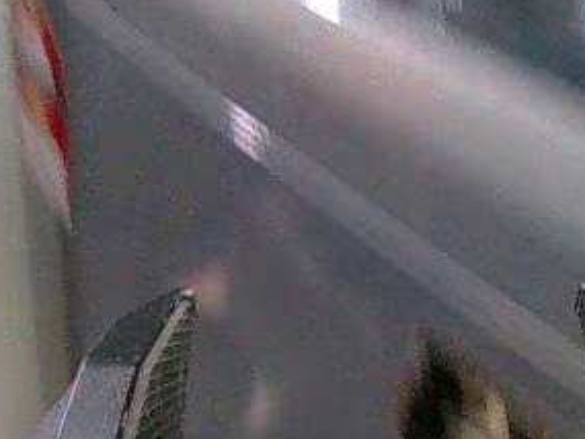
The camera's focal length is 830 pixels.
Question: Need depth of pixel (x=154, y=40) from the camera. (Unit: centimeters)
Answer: about 29.6 centimeters

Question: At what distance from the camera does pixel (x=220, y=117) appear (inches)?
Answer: about 10.6 inches

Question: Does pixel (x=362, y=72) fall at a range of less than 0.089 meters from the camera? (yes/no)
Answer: no

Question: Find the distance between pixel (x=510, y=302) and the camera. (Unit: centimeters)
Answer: about 18.2 centimeters

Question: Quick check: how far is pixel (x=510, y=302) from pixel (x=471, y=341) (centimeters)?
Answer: about 1.8 centimeters

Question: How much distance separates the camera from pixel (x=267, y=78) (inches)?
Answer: about 9.5 inches

